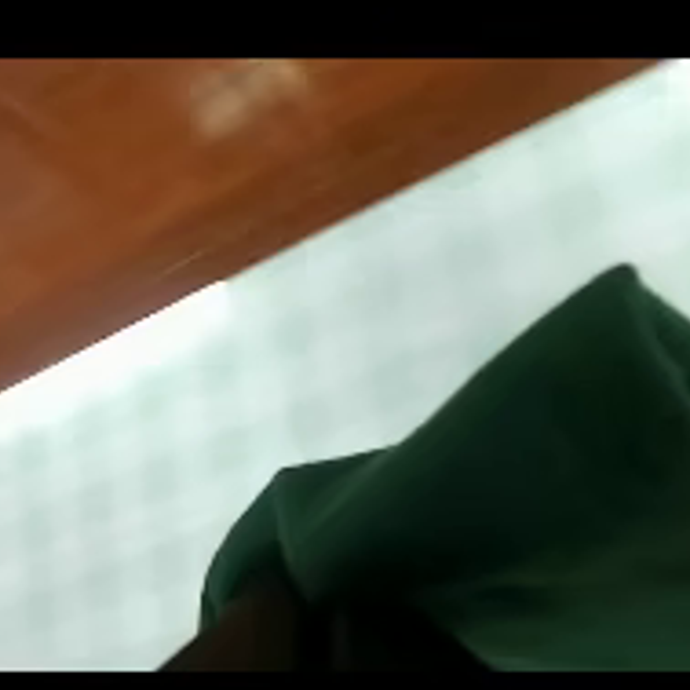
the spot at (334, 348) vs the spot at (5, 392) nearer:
the spot at (334, 348)
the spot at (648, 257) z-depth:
0.589 m
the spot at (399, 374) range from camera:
0.655 m
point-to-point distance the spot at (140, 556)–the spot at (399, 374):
0.286 m
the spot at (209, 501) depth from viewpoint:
0.704 m
